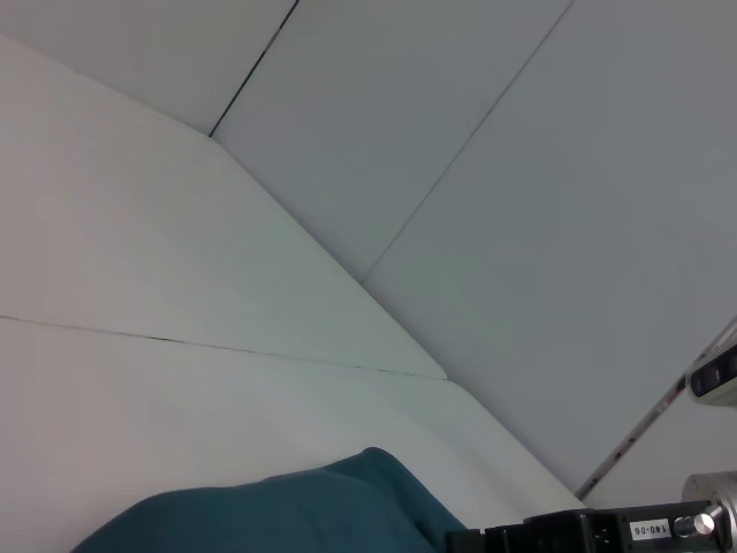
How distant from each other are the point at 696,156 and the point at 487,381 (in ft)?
1.12

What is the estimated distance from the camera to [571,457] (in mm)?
781

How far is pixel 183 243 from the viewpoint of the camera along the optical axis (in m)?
0.64

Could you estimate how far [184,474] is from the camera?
0.35 m

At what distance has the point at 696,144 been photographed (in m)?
0.77

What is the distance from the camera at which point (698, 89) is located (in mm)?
775

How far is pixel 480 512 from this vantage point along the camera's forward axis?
0.55 meters

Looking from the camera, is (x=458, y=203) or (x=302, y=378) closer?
(x=302, y=378)

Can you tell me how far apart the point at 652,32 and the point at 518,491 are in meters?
0.54

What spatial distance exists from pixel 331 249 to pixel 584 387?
39.3cm

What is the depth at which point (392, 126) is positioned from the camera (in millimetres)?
970

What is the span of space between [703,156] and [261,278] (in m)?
0.49

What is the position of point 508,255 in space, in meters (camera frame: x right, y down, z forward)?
(0.180, -0.032, 0.858)

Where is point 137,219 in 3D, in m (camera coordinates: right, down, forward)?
(-0.196, -0.054, 0.618)

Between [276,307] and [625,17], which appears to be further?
[625,17]

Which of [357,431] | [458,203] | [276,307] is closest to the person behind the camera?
[357,431]

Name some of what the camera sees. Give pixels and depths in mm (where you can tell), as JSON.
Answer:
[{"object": "white table", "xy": [174, 300], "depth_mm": 522}, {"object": "blue shirt", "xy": [289, 512]}]

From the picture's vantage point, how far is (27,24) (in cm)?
84.9
